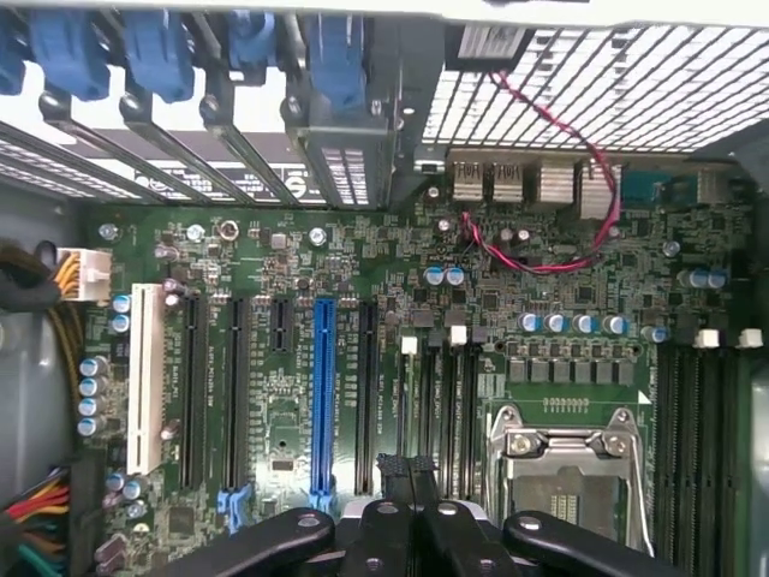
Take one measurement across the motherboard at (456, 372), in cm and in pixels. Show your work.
Actual size: about 30.7 cm
Edges: (85, 378), (730, 369)
Apparent size = sqrt((730 - 85)^2 + (378 - 369)^2) = 645 px
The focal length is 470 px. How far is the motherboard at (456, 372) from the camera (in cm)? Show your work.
Distance from the camera = focal length * actual size / apparent size = 470 * 30.7 / 645 = 22.4 cm
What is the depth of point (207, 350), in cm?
22.8
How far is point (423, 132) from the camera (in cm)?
17.8
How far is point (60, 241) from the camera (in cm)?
21.7
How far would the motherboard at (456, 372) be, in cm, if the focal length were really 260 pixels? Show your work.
Distance from the camera = focal length * actual size / apparent size = 260 * 30.7 / 645 = 12.4 cm
